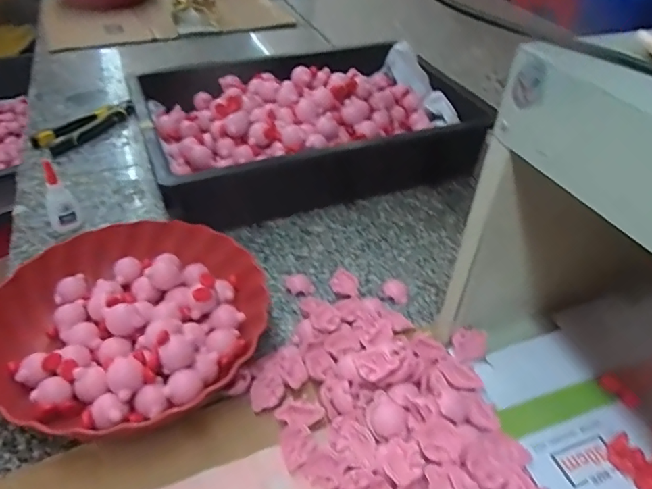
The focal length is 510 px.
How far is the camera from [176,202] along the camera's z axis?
57.8 centimetres

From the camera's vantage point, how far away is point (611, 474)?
37.7 centimetres

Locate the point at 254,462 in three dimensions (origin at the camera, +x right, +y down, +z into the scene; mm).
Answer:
(-54, 166, 388)

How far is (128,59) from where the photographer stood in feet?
3.40

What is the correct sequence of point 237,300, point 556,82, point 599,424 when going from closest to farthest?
point 556,82 → point 599,424 → point 237,300

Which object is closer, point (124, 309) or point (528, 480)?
point (528, 480)

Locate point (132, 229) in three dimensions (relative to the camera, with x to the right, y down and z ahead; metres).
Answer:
(-0.200, -0.015, 0.527)

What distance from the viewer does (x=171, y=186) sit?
0.53 meters

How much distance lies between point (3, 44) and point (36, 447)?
1244 millimetres

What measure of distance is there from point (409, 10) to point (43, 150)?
84.6 cm

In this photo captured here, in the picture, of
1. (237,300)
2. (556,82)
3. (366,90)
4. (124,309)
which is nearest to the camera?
(556,82)

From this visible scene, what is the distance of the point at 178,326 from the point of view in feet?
1.46

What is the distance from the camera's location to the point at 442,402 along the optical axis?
1.251ft

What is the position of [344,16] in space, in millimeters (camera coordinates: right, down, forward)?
(59, -744, 1663)

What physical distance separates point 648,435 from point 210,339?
1.189 feet

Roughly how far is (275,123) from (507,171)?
13.60 inches

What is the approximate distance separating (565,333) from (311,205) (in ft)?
1.10

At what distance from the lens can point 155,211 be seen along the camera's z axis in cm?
63.8

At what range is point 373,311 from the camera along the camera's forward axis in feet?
1.63

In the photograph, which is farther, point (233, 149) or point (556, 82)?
point (233, 149)

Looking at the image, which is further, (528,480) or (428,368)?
(428,368)

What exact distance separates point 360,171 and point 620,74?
15.34 inches

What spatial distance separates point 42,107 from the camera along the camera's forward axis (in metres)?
0.83
